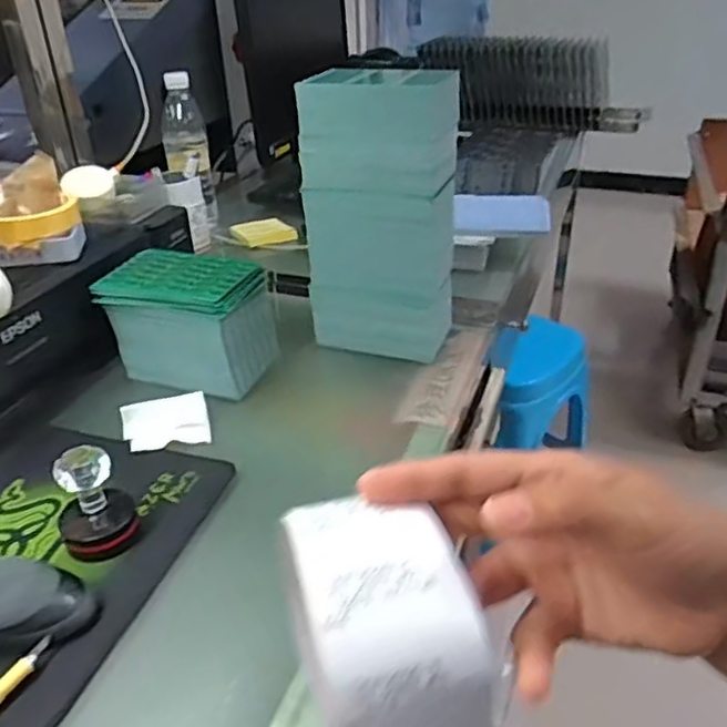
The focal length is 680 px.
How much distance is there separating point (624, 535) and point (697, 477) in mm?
1796

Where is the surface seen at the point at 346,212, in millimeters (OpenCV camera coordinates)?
(-16, -145, 653)

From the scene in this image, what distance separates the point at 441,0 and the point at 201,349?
168.9 cm

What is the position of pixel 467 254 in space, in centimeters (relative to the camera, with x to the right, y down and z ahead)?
(13.8, -14.5, 90.4)

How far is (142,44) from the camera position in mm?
1593

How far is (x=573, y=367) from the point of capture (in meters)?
1.320

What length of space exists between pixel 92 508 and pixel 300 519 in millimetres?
282

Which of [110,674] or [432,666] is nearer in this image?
[432,666]

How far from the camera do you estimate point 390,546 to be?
256 millimetres

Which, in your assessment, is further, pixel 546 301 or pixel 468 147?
pixel 546 301

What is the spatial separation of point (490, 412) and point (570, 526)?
489mm

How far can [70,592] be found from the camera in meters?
0.440

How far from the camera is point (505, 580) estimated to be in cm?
27.4

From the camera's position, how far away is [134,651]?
1.472 ft

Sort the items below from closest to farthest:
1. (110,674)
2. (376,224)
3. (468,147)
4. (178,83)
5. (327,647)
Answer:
(327,647) → (110,674) → (376,224) → (178,83) → (468,147)

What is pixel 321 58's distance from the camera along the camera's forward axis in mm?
1457

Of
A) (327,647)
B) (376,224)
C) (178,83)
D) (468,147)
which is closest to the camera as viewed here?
(327,647)

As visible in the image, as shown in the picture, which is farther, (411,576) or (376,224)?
(376,224)

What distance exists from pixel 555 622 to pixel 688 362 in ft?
4.719

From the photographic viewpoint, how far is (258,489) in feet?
2.558

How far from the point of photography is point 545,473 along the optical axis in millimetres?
272

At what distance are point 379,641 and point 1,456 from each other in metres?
0.466

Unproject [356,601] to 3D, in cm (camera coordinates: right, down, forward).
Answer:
(-0.3, 8.3, 23.7)
